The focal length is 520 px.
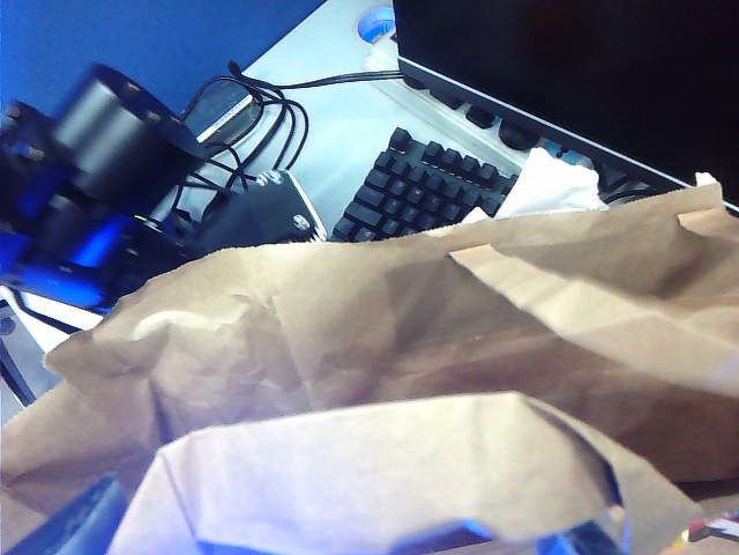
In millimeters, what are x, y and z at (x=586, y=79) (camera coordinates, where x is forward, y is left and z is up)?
(336, -134, 125)

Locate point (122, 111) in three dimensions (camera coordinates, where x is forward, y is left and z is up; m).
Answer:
(0.240, 0.115, 0.075)

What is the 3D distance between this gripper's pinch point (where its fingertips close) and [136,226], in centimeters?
23.2

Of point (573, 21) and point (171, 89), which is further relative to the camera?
point (171, 89)

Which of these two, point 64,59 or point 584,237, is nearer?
point 584,237

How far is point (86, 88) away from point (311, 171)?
337mm

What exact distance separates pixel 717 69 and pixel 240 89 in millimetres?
465

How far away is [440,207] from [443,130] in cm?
11.0

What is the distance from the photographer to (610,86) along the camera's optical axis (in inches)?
12.99

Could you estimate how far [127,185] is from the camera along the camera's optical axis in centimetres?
25.6

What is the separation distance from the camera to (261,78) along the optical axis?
63.3cm

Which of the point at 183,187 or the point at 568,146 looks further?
the point at 183,187

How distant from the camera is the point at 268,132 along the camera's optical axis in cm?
58.9

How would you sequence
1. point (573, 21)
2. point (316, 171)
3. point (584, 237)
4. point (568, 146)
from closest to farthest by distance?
point (584, 237), point (573, 21), point (568, 146), point (316, 171)

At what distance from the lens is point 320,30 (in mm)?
653

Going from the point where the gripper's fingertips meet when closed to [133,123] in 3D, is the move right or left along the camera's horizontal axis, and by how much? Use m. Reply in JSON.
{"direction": "left", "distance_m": 0.103}

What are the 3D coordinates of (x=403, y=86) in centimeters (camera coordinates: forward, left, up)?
(56.7, -3.0, 20.4)

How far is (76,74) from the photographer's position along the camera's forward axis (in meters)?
0.491

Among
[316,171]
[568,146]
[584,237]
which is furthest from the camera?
[316,171]

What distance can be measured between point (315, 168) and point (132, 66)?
8.07 inches

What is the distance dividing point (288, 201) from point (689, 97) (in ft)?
0.794

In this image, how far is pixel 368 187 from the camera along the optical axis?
0.521 metres

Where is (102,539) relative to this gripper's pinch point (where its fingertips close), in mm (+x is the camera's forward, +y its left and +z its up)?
(-12, 35, -5)

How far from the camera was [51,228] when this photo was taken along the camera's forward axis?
256mm

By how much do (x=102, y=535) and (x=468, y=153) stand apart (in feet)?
1.682

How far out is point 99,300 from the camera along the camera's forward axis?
0.289m
